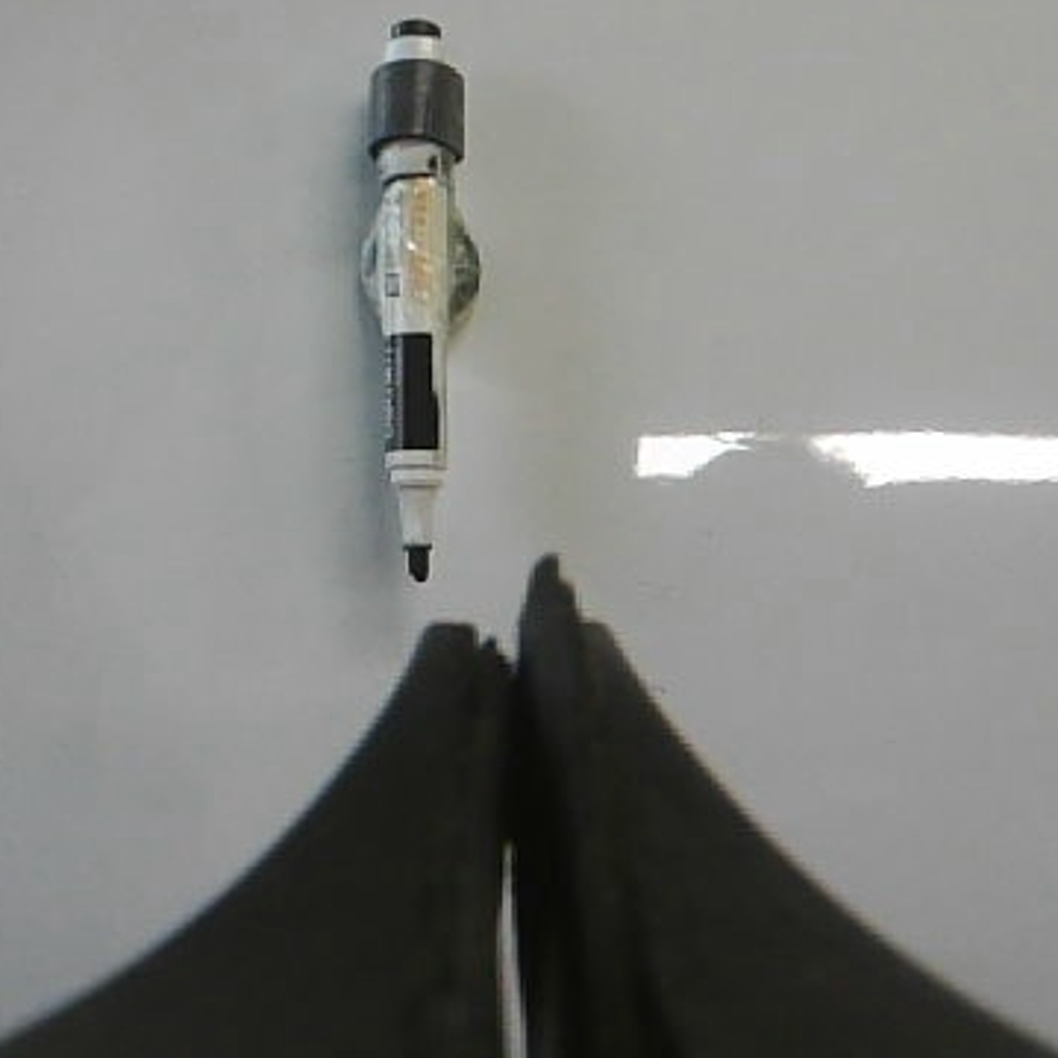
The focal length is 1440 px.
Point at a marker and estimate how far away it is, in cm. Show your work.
Location: (412, 289)
Edge pixels: (421, 22), (421, 580)
Apparent size = 580 - 22 = 558 px
Physical size ≈ 13.8 cm
Distance from the camera = focal length × physical size / apparent size = 1440 × 13.8 / 558 = 35.6 cm
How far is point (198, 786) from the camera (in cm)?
35.7
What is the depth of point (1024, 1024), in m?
0.347
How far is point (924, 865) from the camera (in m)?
0.351
